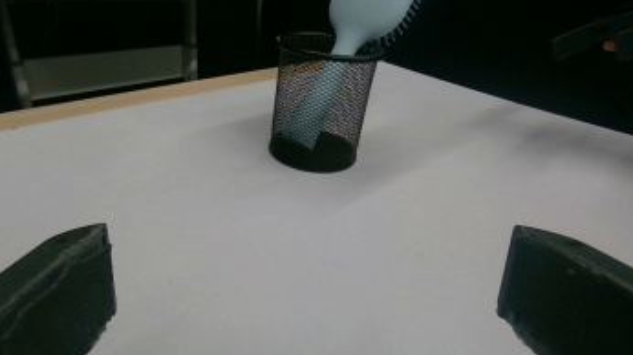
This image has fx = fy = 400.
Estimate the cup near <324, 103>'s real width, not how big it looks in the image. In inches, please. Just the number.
3.0

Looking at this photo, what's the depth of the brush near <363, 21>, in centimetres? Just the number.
32.1

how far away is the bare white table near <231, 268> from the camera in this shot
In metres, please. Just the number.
0.242

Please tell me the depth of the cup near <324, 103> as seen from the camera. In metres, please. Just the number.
0.315

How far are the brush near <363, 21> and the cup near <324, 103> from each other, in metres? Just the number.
0.077

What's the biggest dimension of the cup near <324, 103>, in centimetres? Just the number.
12.3

